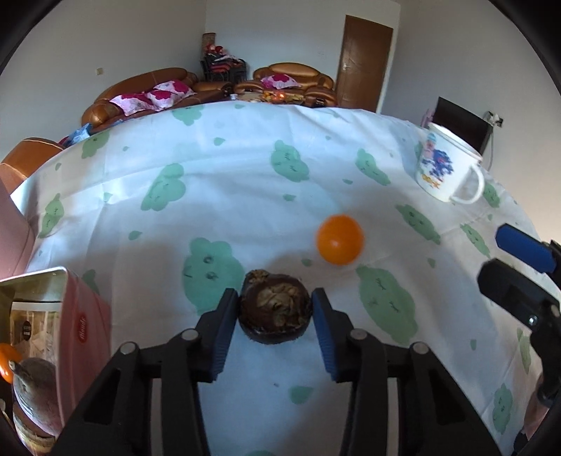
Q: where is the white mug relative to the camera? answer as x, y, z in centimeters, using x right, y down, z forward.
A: [23.3, -10.9, 20.4]
